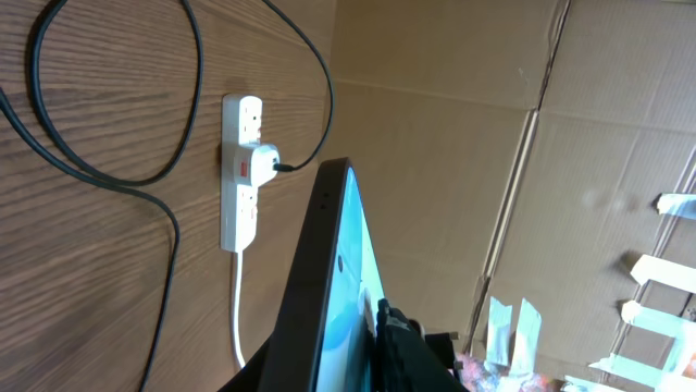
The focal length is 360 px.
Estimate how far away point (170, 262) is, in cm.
38.3
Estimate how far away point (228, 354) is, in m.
0.566
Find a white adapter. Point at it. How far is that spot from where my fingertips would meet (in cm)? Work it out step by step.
Where the fingertips would meet: pixel (345, 322), depth ≈ 9.5 cm
White adapter: pixel (250, 157), depth ≈ 41.5 cm
Ahead = object depth − fingertip depth = 41.5 − 9.5 = 32.0 cm
Right of the fingertips ≈ -11.5 cm
Down from the fingertips ≈ -8.0 cm
Distance = √(ahead² + right² + down²) = √(32.0² + (-11.5)² + (-8.0)²) = 34.9 cm
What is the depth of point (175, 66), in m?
0.336
